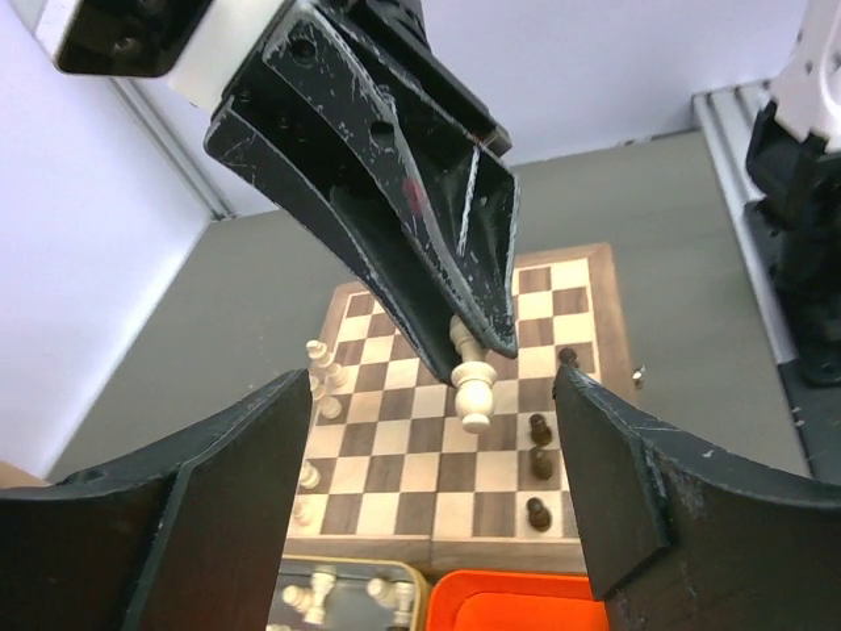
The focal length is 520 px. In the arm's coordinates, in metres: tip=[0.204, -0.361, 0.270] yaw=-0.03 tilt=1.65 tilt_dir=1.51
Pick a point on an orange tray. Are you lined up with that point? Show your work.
Orange tray: pixel (471, 601)
Where the gripper would land if it went straight down: (571, 616)
Gap right in the picture ≈ -0.062 m
Gap up in the picture ≈ 0.013 m
Picture right, in the arm's axes = (cos(yaw), sin(yaw)) = (cos(-0.03), sin(-0.03)) = (1.000, -0.030)
Picture up, in the arm's axes = (-sin(yaw), cos(yaw)) = (0.030, 1.000)
Move = gap right × picture right + gap up × picture up = -0.062 × (1.000, -0.030) + 0.013 × (0.030, 1.000) = (-0.062, 0.015) m
Goal = tip + move = (0.204, -0.361) + (-0.062, 0.015) = (0.142, -0.346) m
Distance to move = √((-0.062)² + 0.015²) = 0.064 m
Lined up (within 0.02 m)? 0.064 ≥ 0.02, so no
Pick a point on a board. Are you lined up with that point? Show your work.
Board: pixel (418, 492)
Where the gripper would land if it went straight down: (571, 616)
Gap right in the picture ≈ -0.091 m
Gap up in the picture ≈ 0.081 m
Picture right, in the arm's axes = (cos(yaw), sin(yaw)) = (cos(-0.03), sin(-0.03)) = (1.000, -0.030)
Picture up, in the arm's axes = (-sin(yaw), cos(yaw)) = (0.030, 1.000)
Move = gap right × picture right + gap up × picture up = -0.091 × (1.000, -0.030) + 0.081 × (0.030, 1.000) = (-0.089, 0.084) m
Goal = tip + move = (0.204, -0.361) + (-0.089, 0.084) = (0.115, -0.277) m
Distance to move = √((-0.089)² + 0.084²) = 0.122 m
Lined up (within 0.02 m)? 0.122 ≥ 0.02, so no
